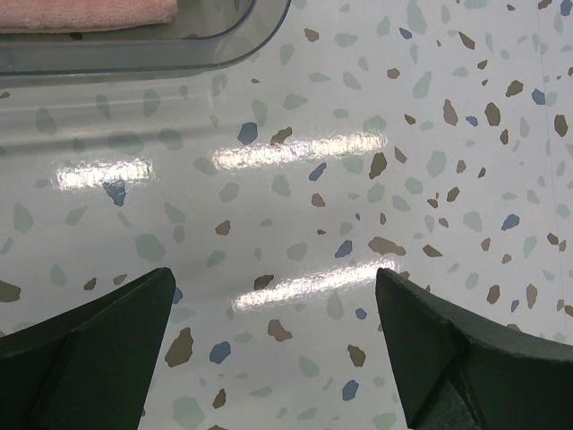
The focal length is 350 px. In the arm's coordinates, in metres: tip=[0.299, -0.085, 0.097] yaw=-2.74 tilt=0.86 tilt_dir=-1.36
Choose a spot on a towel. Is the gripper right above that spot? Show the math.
Towel: at (42, 17)
Spot straight below the gripper: (249, 254)
Gap right in the picture ≈ -0.110 m
Gap up in the picture ≈ 0.126 m
Picture right, in the arm's axes = (cos(yaw), sin(yaw)) = (cos(-2.74), sin(-2.74)) = (-0.920, -0.391)
Picture up, in the arm's axes = (-sin(yaw), cos(yaw)) = (0.391, -0.920)
Move = gap right × picture right + gap up × picture up = -0.110 × (-0.920, -0.391) + 0.126 × (0.391, -0.920) = (0.150, -0.073) m
Target = tip + move = (0.299, -0.085) + (0.150, -0.073) = (0.449, -0.158) m
Distance to move = √(0.150² + (-0.073)²) = 0.167 m
Lined up (within 0.02 m)? 0.167 ≥ 0.02, so no
